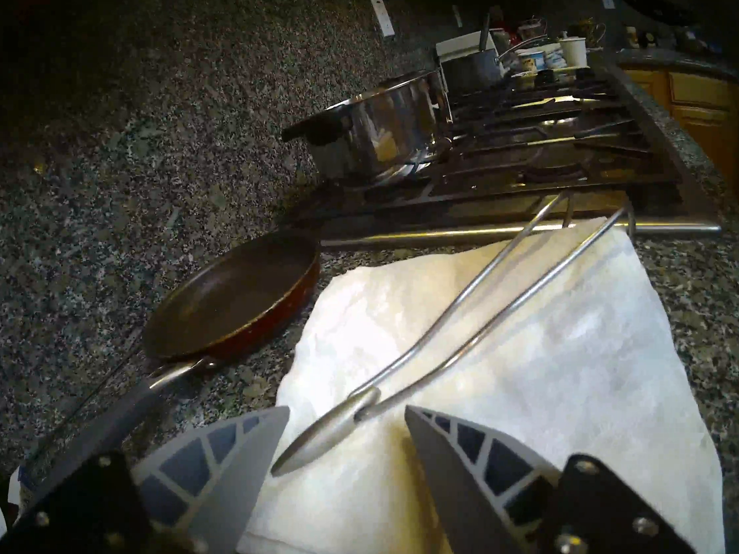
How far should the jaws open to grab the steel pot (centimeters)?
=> Roughly 10.2 cm.
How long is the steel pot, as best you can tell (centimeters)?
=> Roughly 17.9 cm.
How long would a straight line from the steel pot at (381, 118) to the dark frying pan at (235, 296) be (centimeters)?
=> Roughly 25.7 cm.
